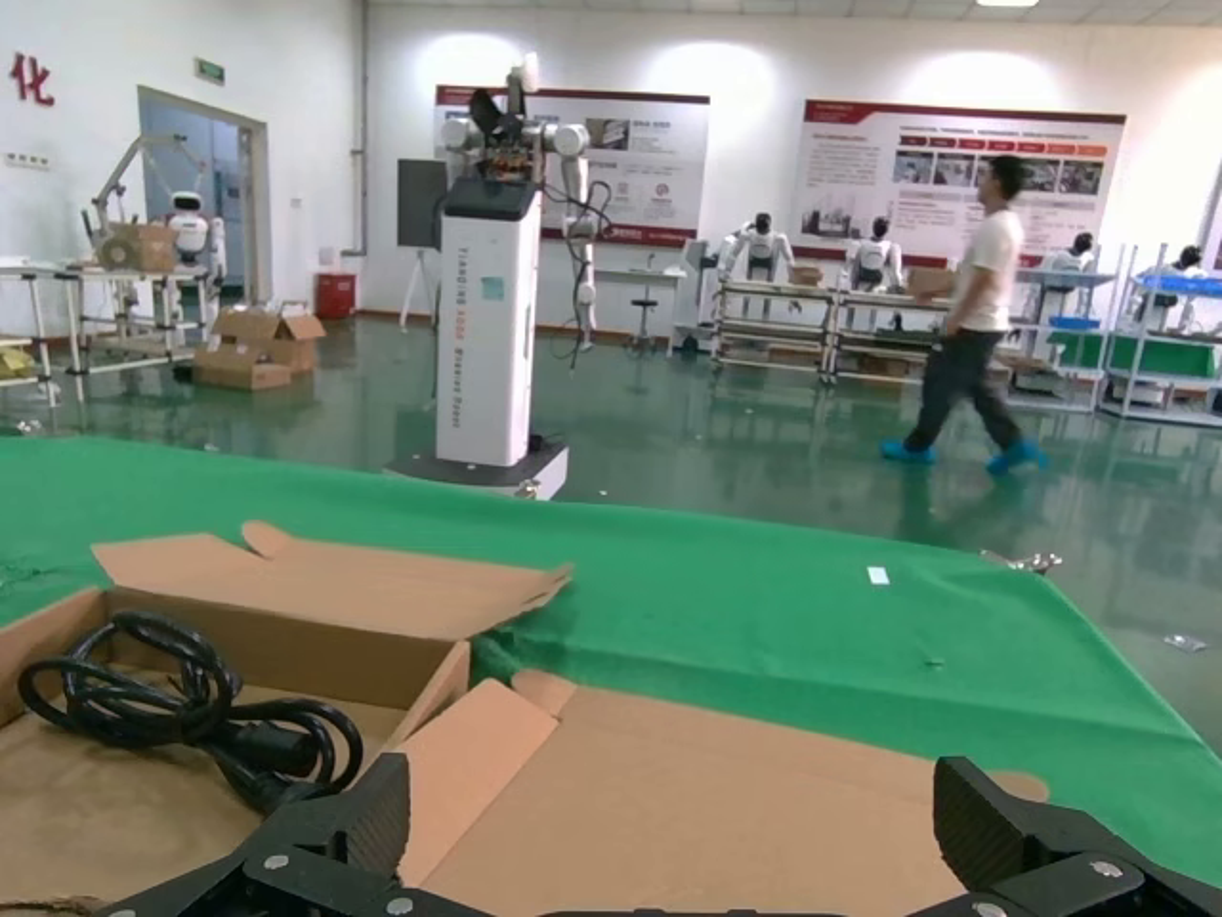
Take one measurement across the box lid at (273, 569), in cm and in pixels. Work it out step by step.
Actual size ≈ 33.3 cm
Edges: (98, 544), (533, 607)
Apparent size = √((533 - 98)² + (607 - 544)²) = 440 px
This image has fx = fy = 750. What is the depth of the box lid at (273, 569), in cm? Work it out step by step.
Distance from the camera = focal length × actual size / apparent size = 750 × 33.3 / 440 = 56.8 cm
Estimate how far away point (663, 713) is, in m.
0.47
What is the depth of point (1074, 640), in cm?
59.9
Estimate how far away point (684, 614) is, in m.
0.61
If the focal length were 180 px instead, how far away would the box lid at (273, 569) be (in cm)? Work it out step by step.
Distance from the camera = focal length × actual size / apparent size = 180 × 33.3 / 440 = 13.6 cm
